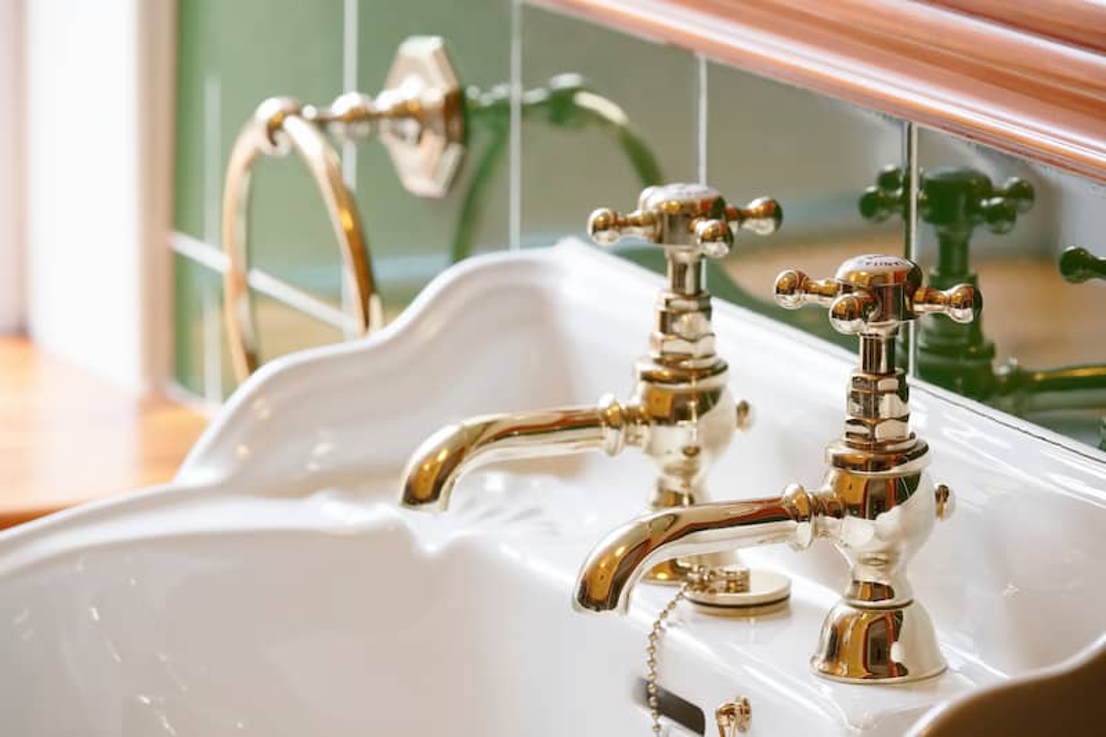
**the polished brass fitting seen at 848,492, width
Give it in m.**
0.10

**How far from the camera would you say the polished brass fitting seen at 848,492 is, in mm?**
991

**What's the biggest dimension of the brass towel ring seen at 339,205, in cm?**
14

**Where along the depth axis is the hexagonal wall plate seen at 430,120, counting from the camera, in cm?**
145

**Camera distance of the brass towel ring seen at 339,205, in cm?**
139

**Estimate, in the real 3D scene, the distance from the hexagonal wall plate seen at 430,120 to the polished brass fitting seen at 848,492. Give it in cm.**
51

